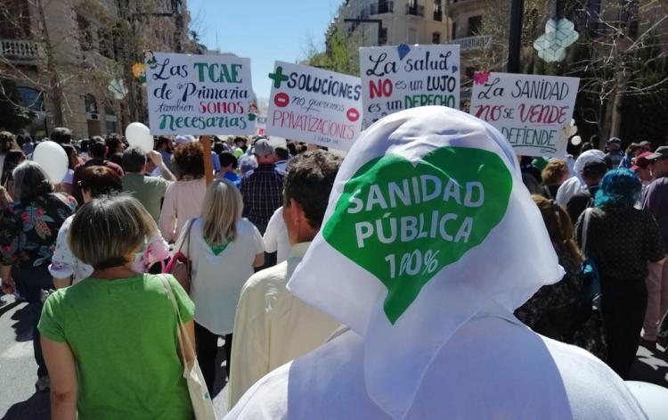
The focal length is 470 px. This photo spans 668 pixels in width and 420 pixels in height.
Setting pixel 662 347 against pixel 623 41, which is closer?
pixel 662 347

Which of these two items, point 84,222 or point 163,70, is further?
point 163,70

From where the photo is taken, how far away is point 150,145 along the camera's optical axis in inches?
284

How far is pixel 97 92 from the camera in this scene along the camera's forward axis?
80.2ft

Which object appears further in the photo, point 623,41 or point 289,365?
point 623,41

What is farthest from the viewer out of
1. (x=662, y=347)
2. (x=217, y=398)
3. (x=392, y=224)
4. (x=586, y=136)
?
(x=586, y=136)

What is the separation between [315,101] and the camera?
14.8 ft

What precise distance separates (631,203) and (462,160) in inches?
117

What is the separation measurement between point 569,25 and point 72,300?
25.4 ft

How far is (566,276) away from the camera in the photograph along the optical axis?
2643 mm

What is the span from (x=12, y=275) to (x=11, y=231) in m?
1.06

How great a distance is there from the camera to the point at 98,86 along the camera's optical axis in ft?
72.9

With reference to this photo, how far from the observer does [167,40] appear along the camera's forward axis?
111 feet

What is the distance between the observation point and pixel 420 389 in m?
0.66

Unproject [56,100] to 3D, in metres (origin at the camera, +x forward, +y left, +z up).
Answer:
(15.21, 8.96, 3.54)

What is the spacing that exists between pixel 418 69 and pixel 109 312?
3448 mm

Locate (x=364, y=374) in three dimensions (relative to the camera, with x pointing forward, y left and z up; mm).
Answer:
(673, -44, -235)

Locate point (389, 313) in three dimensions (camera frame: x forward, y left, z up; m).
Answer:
(0.67, -0.08, -0.15)

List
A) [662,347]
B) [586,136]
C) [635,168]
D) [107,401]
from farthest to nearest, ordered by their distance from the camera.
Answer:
1. [586,136]
2. [635,168]
3. [662,347]
4. [107,401]

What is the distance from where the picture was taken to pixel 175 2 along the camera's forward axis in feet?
131

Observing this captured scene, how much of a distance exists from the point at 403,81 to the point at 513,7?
1.82 metres

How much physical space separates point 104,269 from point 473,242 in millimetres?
1632

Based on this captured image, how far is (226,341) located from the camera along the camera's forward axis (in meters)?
3.24
